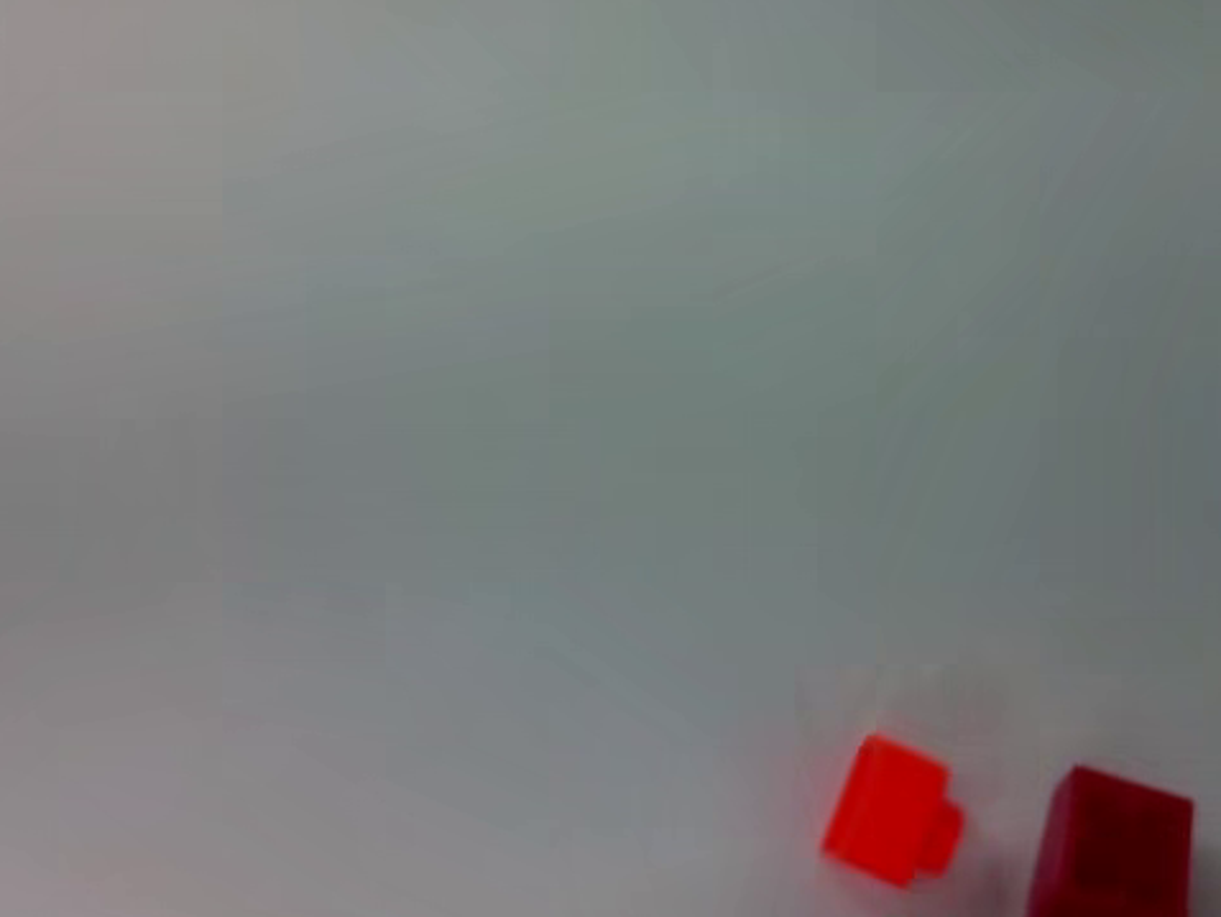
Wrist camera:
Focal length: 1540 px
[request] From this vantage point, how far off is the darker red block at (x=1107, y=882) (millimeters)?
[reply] About 198mm from the camera.
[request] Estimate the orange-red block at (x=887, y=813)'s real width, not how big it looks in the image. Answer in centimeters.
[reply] 1.6cm, roughly.
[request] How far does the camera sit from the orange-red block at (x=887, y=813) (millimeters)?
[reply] Somewhere near 199mm.
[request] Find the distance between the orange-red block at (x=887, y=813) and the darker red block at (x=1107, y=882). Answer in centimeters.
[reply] Approximately 2.9cm.
